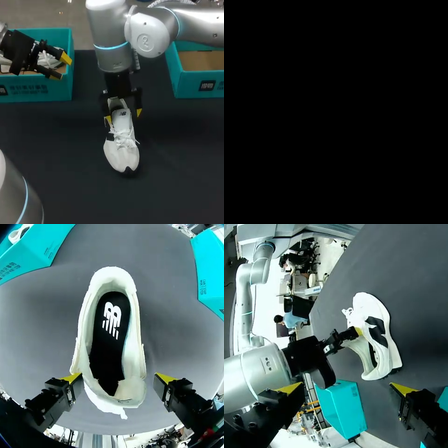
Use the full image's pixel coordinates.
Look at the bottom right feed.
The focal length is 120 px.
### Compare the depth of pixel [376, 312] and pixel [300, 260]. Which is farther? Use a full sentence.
For pixel [376, 312] versus pixel [300, 260], the deeper object is pixel [300, 260].

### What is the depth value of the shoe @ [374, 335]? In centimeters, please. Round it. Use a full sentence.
The shoe @ [374, 335] has a depth from the camera of 31 cm.

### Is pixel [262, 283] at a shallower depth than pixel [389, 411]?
no

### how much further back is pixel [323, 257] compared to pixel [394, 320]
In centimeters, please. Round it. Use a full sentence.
The additional distance from the camera to pixel [323, 257], beyond pixel [394, 320], is 239 cm.

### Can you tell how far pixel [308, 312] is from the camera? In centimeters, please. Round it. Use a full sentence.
In this image, the depth of pixel [308, 312] is roughly 231 cm.

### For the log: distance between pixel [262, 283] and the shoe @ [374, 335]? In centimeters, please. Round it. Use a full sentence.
The distance separating pixel [262, 283] and the shoe @ [374, 335] is roughly 58 cm.

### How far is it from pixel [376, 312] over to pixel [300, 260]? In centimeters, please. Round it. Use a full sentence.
The estimated distance from pixel [300, 260] to pixel [376, 312] is 368 cm.

